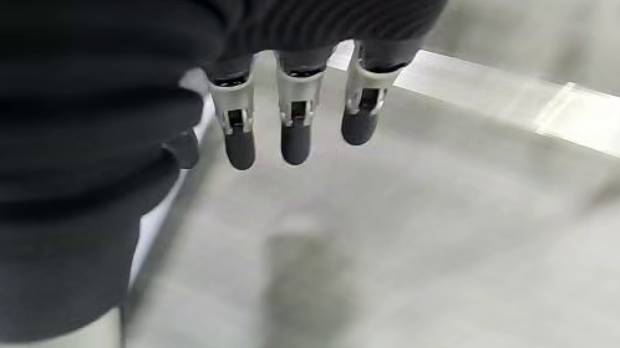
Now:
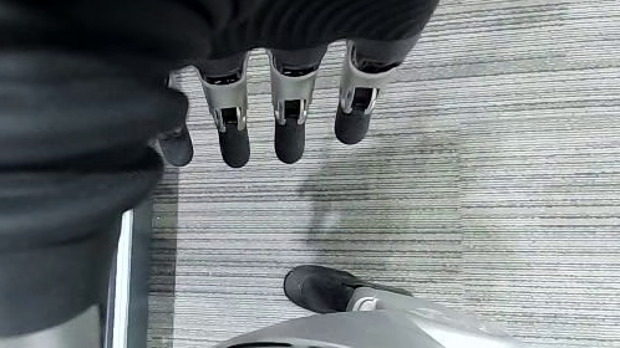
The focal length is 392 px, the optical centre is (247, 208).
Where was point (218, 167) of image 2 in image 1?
[217, 239]
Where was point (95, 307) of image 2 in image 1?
on the gripper
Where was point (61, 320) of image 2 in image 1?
on the gripper
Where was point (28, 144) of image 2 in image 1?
on the gripper
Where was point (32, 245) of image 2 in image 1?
on the gripper
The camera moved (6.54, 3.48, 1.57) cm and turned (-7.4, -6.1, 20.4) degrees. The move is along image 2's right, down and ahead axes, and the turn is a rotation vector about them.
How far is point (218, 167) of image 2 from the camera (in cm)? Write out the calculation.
Match in image 1: (217, 239)
Lens distortion: small
Without the rotation = (217, 239) rotated by (7.4, 6.1, -20.4) degrees = (262, 190)
Disparity in x = 262 - 218 = 44 px
Pixels from centre = 262 - 247 = 15 px
Depth = (focal length · move right - pixels from centre · move ahead) / disparity = (392 · 6.54 - 15 · 1.57) / 44 = (2563.68 - 23.55) / 44 = 2540.13 / 44 = 57.7 cm
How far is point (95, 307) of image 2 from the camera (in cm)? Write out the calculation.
Match in image 1: it moves with the camera, so can't triangulate
Depth ≈ 7.3 cm
